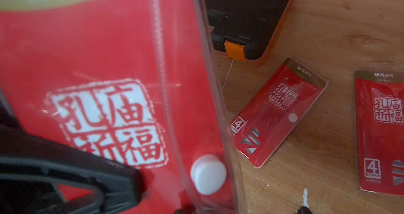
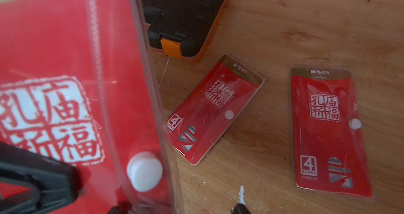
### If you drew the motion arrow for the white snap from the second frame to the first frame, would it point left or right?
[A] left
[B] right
B

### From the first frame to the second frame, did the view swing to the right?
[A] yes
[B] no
A

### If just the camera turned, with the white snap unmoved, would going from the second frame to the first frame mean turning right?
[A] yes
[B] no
B

